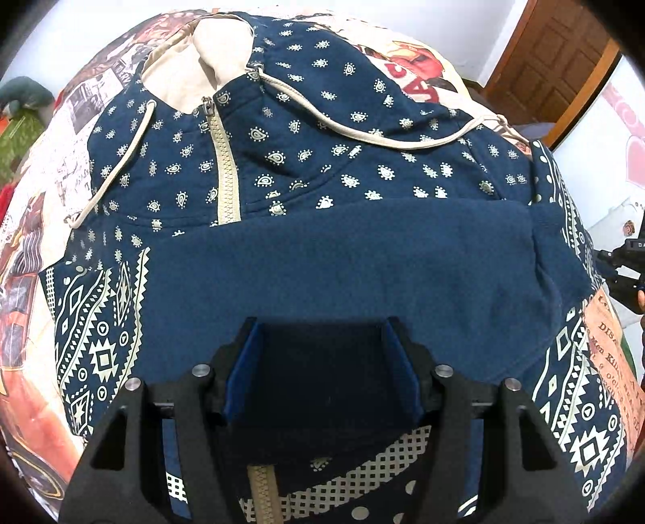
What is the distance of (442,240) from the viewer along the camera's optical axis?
0.400ft

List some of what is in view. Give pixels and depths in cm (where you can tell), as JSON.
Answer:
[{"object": "cream zipper", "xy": [224, 168], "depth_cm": 14.6}, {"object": "navy hoodie", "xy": [322, 168], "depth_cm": 14.6}, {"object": "big printed blanket", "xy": [81, 121]}]

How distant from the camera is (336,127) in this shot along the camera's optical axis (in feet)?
0.48

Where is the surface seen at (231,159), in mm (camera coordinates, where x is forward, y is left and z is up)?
(144, 60, 65)

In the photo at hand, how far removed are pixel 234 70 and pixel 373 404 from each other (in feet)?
0.70

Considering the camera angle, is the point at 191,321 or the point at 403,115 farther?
the point at 403,115

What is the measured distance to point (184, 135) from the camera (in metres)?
0.14

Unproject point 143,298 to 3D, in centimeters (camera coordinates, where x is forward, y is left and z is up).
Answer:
(13.0, 11.8, -2.6)

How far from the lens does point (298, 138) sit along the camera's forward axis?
0.14 meters

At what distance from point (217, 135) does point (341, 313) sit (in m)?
0.14

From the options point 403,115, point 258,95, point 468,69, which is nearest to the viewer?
point 258,95

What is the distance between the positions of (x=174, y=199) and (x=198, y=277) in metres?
0.06

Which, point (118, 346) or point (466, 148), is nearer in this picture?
point (118, 346)

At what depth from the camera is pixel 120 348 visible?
122mm

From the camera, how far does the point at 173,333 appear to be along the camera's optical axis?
0.12 m

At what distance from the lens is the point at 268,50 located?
0.14 metres

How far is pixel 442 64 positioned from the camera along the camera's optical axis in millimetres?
269

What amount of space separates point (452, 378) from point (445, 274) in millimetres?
63
